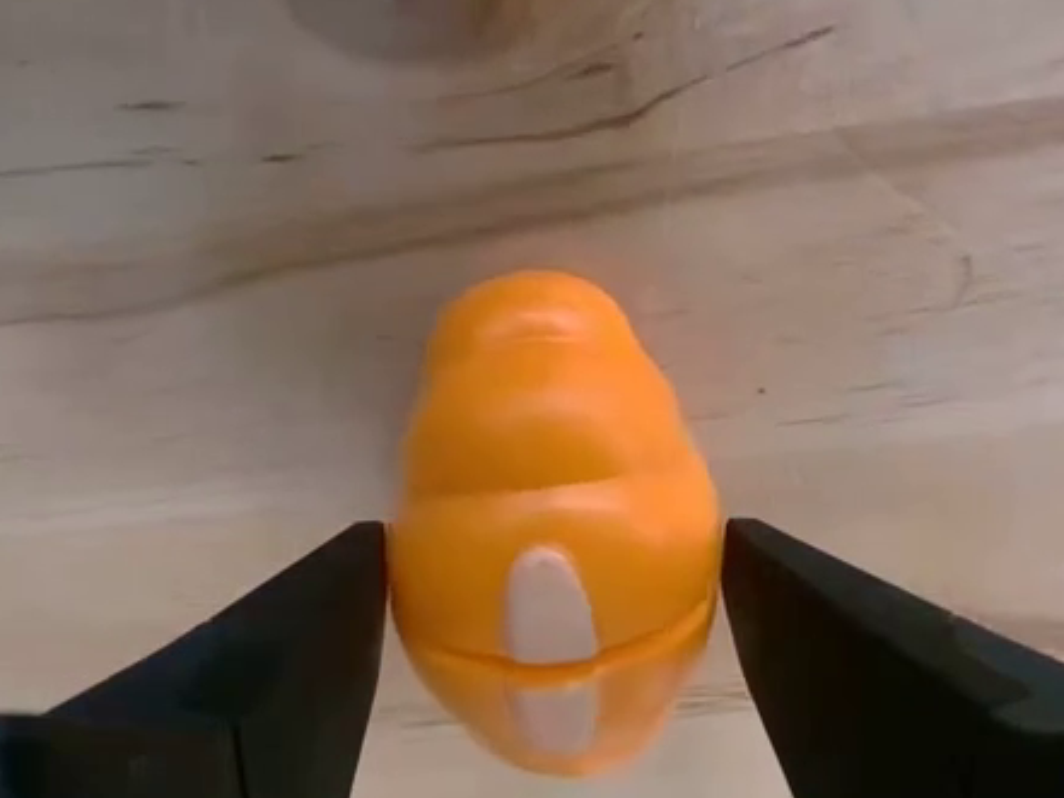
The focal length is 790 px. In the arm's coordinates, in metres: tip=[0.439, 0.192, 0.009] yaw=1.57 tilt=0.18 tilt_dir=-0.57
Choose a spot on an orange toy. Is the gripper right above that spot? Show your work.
Orange toy: at (558, 521)
Spot straight below the gripper: (567, 553)
Offset right in the image ≈ -0.002 m
Offset up in the image ≈ 0.017 m
Image right, in the arm's axes = (cos(yaw), sin(yaw)) = (cos(1.57), sin(1.57)) = (0.001, 1.000)
Image up, in the arm's axes = (-sin(yaw), cos(yaw)) = (-1.000, 0.001)
Move = offset right · image right + offset up · image up = -0.002 · (0.001, 1.000) + 0.017 · (-1.000, 0.001) = (-0.017, -0.002) m
New position = tip + move = (0.439, 0.192) + (-0.017, -0.002) = (0.422, 0.190) m
Length of the move = √((-0.017)² + (-0.002)²) = 0.017 m
Lined up (within 0.02 m)? 0.017 < 0.02, so yes
